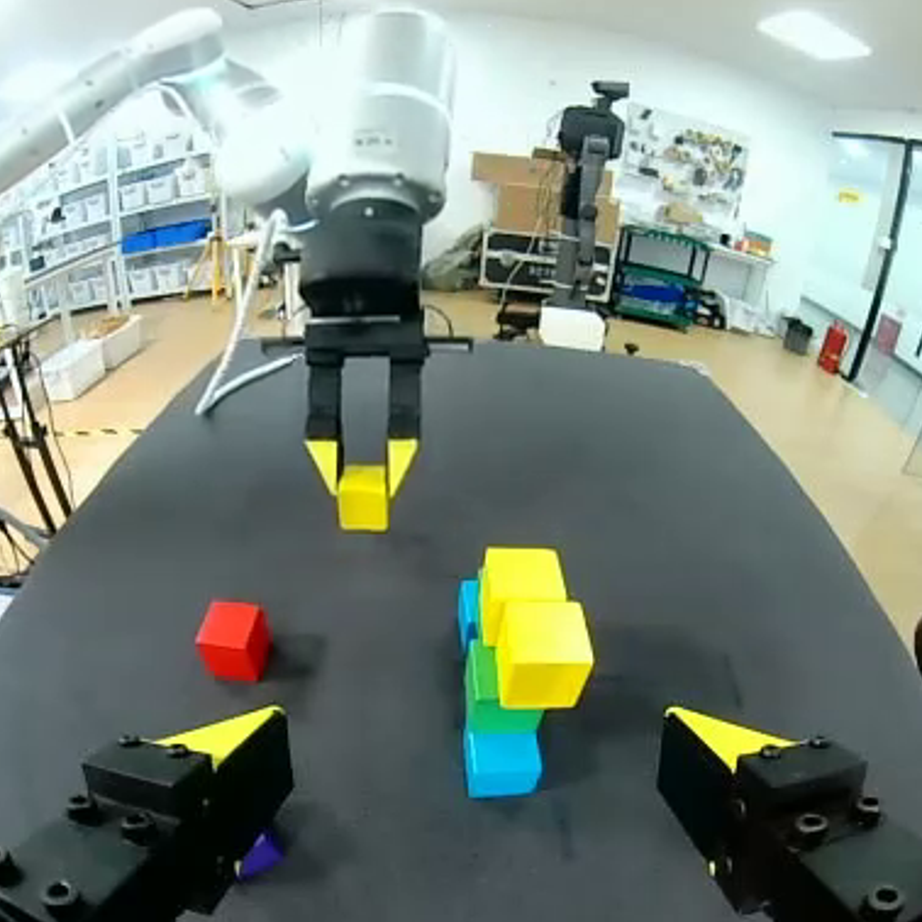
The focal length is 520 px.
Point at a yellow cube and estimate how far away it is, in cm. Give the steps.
Position in the image: (545, 640)
Endpoints: (543, 603), (543, 708)
Size in the image = 708 - 603 = 105 px
True size ≈ 3.9 cm
Distance from the camera = focal length × true size / size in the image = 520 × 3.9 / 105 = 19.3 cm
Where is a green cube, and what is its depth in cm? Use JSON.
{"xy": [486, 718], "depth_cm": 20.4}
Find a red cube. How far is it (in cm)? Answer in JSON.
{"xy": [237, 637], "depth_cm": 23.5}
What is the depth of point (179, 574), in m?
0.30
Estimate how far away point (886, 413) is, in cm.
312.3
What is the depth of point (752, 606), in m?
0.33
